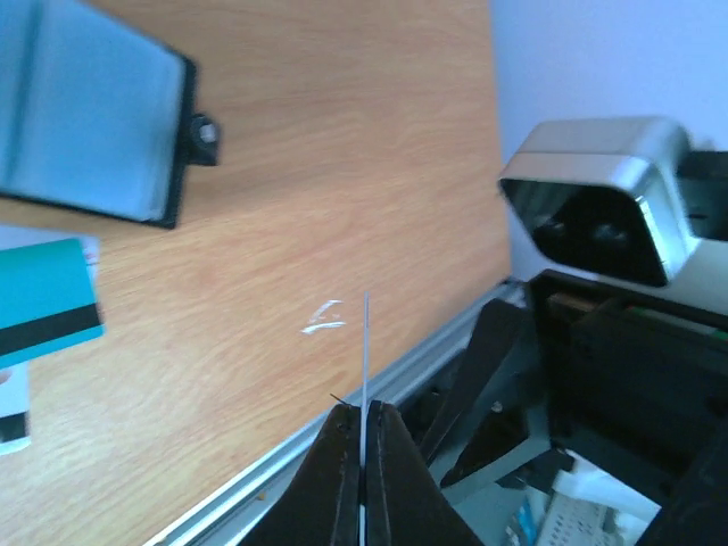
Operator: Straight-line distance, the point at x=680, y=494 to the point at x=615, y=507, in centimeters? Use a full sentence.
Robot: Taking depth into account, the point at x=680, y=494 and the point at x=615, y=507 are 31.0 centimeters apart.
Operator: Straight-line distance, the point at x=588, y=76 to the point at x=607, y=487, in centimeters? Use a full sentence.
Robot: Taking depth into account, the point at x=588, y=76 and the point at x=607, y=487 are 46.9 centimeters apart.
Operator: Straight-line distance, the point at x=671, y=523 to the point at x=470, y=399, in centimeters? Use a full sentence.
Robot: Taking depth into account, the point at x=671, y=523 and the point at x=470, y=399 are 6.0 centimeters apart.
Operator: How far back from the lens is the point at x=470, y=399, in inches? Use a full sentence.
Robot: The distance from the camera to the point at x=470, y=399 is 5.8 inches.
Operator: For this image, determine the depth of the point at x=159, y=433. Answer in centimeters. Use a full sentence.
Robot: The range from the camera to the point at x=159, y=433 is 26.6 centimeters.
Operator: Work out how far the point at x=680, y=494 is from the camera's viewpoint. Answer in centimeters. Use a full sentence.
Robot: In this image, the depth of the point at x=680, y=494 is roughly 10.1 centimeters.
